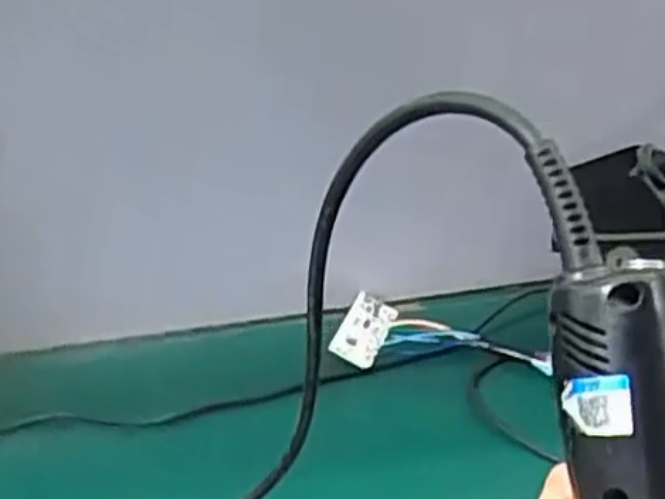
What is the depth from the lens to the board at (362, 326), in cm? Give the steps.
Opposite edges: (382, 301), (346, 362)
True size across the line of sight ~ 6.1 cm
Size in the image = sqrt((382 - 346)**2 + (362 - 301)**2) = 71 px
Focal length ~ 870 px
Depth = focal length * true size / size in the image = 870 * 6.1 / 71 = 74.7 cm
